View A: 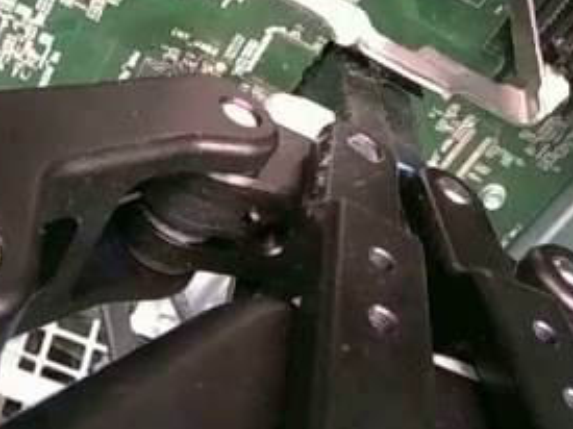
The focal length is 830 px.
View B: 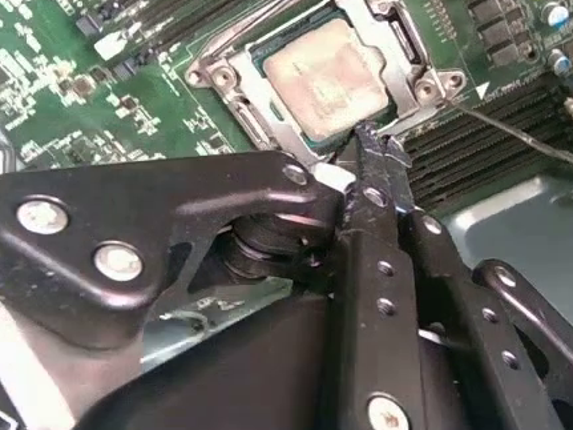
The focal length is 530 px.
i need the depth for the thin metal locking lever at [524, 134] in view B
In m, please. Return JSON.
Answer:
{"result_m": 0.223}
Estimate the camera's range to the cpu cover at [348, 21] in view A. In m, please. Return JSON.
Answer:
{"result_m": 0.167}
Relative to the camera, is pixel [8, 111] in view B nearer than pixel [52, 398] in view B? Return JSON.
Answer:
{"result": false}
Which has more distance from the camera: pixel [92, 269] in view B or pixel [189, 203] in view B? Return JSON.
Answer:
{"result": "pixel [189, 203] in view B"}
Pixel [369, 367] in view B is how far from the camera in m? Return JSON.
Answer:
{"result_m": 0.068}
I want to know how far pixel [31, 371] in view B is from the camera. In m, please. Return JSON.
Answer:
{"result_m": 0.068}
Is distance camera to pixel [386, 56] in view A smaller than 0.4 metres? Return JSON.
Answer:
{"result": true}
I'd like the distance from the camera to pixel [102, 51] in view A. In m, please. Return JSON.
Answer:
{"result_m": 0.211}
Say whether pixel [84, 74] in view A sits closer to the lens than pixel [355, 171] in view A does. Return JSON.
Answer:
{"result": false}
